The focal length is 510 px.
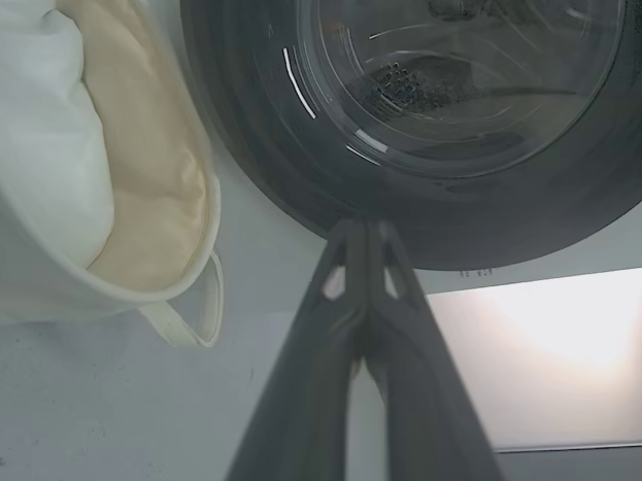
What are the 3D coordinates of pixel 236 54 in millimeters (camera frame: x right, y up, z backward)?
(-80, 173, -466)

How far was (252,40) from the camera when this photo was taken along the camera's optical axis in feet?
1.520

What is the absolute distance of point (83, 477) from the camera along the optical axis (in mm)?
637

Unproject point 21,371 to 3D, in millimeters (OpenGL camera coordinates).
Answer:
(-312, -135, -575)

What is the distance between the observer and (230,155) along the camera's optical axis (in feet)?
1.889

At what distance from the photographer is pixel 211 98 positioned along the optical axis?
1.606 ft

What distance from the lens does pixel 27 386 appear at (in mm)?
581

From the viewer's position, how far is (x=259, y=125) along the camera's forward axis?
0.498 m

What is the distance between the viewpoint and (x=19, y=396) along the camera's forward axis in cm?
57.2

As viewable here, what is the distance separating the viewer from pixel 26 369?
1.909 feet

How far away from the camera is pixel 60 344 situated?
62.2 centimetres
